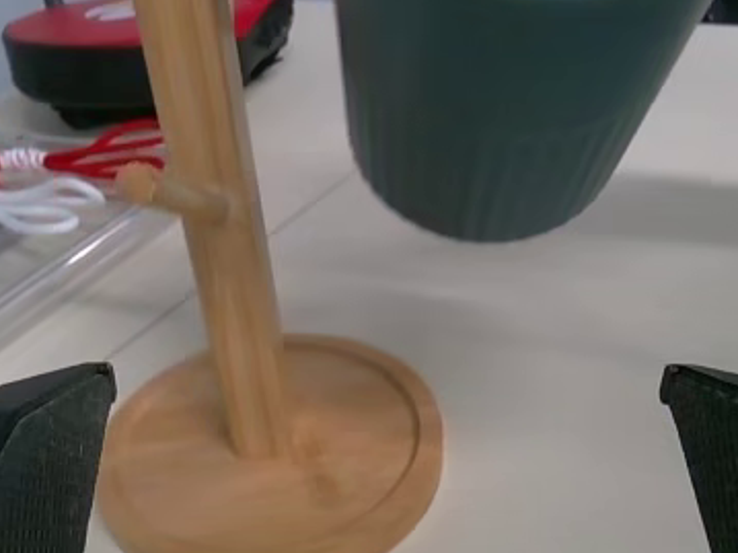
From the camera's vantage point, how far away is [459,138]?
0.598ft

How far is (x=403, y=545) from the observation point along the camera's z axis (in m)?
0.25

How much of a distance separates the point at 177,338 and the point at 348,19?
21.0 centimetres

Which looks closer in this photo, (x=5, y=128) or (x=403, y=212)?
(x=403, y=212)

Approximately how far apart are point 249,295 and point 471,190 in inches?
3.10

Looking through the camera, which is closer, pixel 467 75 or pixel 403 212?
pixel 467 75

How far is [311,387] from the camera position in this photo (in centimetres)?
30.5

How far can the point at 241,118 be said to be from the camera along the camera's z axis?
225 mm

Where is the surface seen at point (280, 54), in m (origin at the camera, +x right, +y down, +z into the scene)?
(-0.078, -0.194, 0.727)

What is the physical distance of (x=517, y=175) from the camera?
7.56 inches

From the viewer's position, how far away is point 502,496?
0.872 feet

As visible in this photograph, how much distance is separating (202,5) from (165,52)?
0.01 meters

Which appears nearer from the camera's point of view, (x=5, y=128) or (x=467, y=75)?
(x=467, y=75)

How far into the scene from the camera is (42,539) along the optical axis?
7.4 centimetres

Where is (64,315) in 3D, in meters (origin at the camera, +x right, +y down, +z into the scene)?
(-0.144, 0.018, 0.376)

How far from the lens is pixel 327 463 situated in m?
0.27

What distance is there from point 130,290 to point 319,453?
0.532 feet

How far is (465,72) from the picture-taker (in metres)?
0.16

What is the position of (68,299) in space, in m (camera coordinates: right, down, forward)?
(-0.146, 0.011, 0.388)

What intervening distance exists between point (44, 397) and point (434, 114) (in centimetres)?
11.9

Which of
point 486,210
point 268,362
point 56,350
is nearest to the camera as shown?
point 486,210

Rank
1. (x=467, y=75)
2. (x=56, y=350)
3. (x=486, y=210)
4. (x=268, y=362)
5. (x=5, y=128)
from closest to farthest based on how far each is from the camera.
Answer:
(x=467, y=75)
(x=486, y=210)
(x=268, y=362)
(x=56, y=350)
(x=5, y=128)

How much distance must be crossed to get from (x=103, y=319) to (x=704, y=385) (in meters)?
0.32
